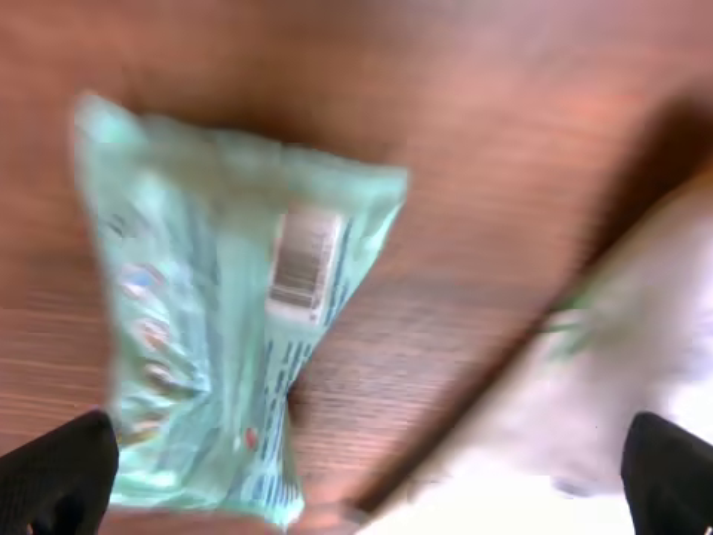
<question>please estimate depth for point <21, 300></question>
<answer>17.6 cm</answer>
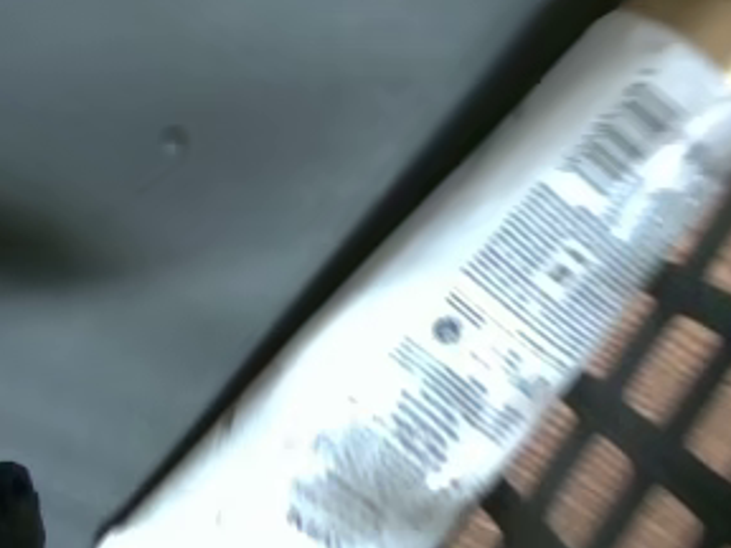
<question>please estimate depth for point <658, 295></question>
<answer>20.7 cm</answer>
